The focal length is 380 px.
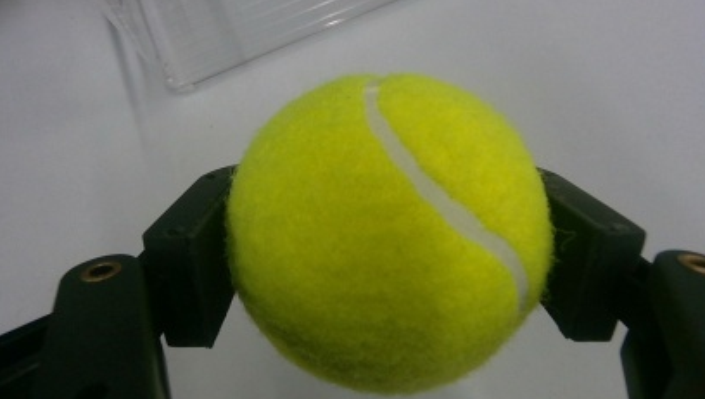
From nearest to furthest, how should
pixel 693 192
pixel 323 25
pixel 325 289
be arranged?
pixel 325 289 < pixel 693 192 < pixel 323 25

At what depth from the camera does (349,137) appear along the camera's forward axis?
6.5cm

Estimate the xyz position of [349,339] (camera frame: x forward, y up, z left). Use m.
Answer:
(0.063, -0.024, 0.000)

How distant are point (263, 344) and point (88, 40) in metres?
0.22

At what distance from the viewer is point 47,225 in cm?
19.7

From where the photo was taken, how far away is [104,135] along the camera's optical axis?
21.3 centimetres

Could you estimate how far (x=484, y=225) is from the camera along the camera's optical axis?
6.4 centimetres

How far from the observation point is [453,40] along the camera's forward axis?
0.728 ft

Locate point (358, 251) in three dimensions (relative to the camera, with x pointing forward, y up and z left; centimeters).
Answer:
(6.2, -0.9, -0.1)

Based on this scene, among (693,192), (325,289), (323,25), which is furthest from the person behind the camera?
(323,25)

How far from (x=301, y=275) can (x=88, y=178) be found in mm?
198

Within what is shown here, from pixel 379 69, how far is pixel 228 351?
169 mm

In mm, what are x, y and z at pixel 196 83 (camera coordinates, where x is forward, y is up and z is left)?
(220, 69, 93)

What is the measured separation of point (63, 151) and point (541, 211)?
246mm

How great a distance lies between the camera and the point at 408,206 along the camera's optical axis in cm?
6.3

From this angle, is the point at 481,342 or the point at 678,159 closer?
the point at 481,342

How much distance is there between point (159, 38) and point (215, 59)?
0.04m

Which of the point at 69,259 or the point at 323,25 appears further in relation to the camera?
the point at 323,25

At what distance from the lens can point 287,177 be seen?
0.07m

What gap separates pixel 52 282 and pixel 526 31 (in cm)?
29.3

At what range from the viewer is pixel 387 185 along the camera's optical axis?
63 mm

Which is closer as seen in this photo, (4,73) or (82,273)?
(82,273)

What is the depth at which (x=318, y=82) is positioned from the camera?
0.22 m
